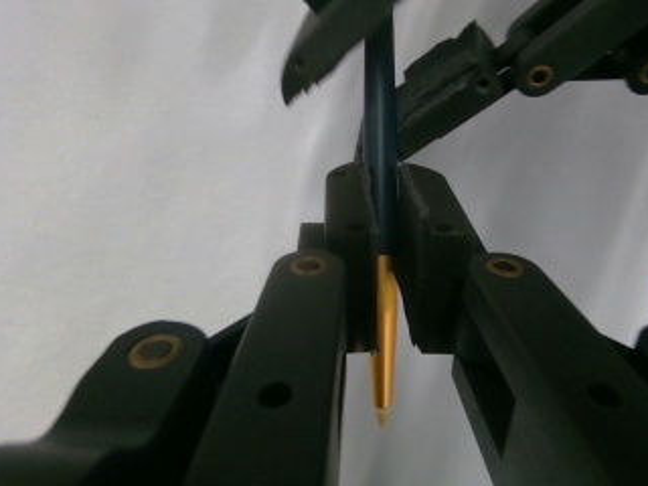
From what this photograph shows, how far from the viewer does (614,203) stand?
169 mm

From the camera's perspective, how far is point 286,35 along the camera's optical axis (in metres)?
0.157

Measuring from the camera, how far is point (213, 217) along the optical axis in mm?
154

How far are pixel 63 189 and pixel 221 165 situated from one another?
2.00 inches

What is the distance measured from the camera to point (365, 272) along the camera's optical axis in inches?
3.43

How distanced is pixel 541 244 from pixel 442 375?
0.064 m

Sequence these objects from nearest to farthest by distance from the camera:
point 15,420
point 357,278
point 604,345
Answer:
point 604,345, point 357,278, point 15,420

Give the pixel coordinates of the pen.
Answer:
[379,152]

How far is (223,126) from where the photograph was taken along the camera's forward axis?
154mm

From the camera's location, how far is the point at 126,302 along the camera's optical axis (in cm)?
15.0

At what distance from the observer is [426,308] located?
88 millimetres

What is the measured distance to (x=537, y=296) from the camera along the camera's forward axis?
2.76 inches

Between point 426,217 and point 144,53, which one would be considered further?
point 144,53

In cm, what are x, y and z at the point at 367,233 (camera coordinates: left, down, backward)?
(-0.9, -0.2, -8.8)

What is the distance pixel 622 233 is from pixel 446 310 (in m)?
0.128

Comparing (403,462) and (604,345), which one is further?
(403,462)

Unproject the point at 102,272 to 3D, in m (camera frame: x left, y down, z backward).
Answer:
(0.073, 0.010, -0.150)
